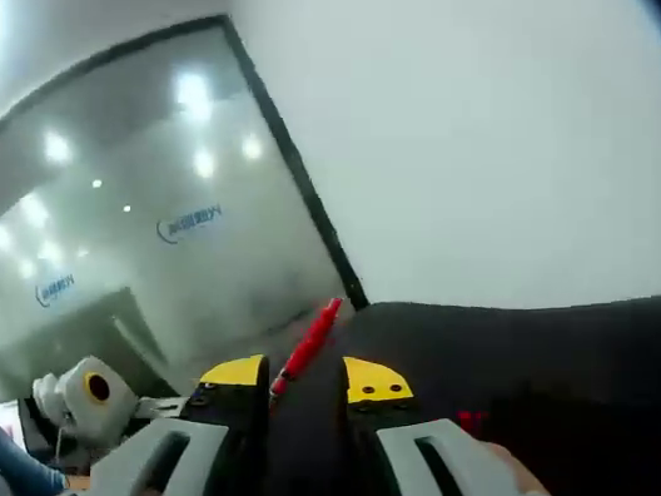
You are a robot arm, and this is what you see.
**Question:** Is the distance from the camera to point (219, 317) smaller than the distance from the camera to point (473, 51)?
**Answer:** No.

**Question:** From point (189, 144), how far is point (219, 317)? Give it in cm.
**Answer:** Close to 66.2 centimetres.

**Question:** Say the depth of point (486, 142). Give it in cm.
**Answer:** Maybe 35.0 centimetres.

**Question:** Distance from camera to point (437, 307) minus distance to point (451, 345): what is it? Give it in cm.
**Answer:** Roughly 18.9 centimetres.

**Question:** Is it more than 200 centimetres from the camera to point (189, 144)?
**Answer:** No.

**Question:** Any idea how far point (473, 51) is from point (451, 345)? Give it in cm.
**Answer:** Around 50.1 centimetres, point to point.

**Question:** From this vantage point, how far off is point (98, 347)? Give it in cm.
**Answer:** Roughly 64.6 centimetres from the viewpoint.

